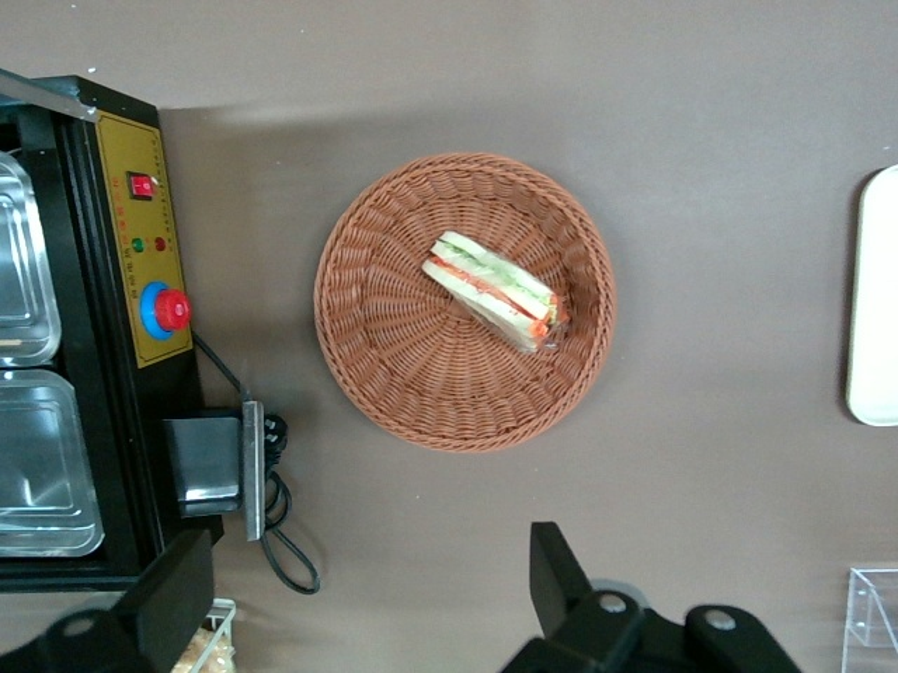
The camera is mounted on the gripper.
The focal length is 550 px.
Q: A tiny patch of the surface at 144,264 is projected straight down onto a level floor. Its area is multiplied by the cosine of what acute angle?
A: Approximately 87 deg.
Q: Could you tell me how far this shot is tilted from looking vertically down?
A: Approximately 11 deg.
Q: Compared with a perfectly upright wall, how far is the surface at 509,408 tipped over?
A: Approximately 39 deg.
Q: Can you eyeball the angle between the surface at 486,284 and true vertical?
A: Approximately 48 deg.
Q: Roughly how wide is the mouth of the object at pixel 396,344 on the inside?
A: Approximately 10.7 in.
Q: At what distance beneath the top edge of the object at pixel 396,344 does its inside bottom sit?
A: Approximately 1.8 in.
